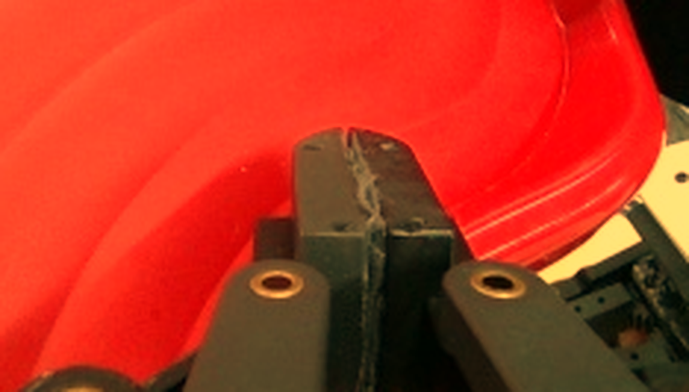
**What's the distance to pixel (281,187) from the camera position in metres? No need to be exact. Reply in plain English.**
The depth is 0.10 m.

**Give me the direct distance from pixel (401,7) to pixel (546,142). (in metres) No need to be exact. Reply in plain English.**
~0.04 m

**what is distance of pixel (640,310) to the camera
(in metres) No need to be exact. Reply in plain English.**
The camera is 0.26 m from pixel (640,310).

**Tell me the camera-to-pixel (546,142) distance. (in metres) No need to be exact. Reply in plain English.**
About 0.15 m from the camera.

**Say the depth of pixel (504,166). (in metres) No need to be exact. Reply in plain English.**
It's about 0.14 m away.

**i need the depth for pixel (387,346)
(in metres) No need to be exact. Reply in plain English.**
The depth is 0.08 m.

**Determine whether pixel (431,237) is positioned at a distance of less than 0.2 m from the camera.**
Yes.

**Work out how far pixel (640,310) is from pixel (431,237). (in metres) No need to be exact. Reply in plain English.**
approx 0.22 m

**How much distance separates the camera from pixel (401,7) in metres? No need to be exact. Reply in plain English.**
The camera is 0.14 m from pixel (401,7).

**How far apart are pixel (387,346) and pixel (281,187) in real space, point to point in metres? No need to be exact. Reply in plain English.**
Best guess: 0.03 m.

